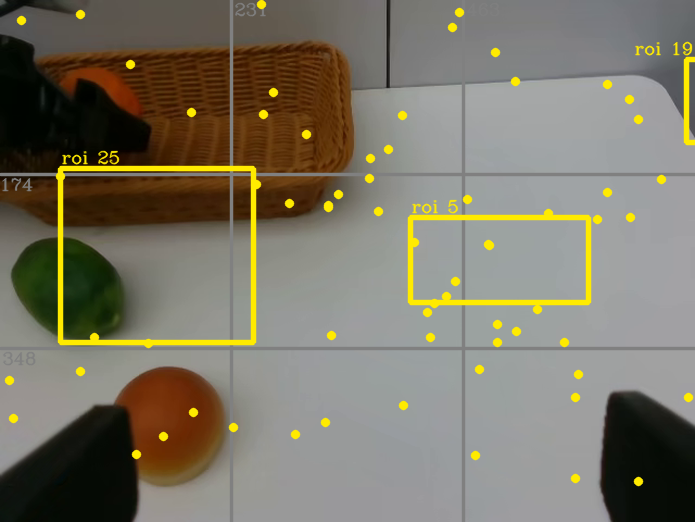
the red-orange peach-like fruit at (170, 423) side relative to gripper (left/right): Left.
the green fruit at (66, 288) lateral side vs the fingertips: Left.
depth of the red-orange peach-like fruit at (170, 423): 0.375 m.
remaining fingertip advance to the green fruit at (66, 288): 0.304 m.
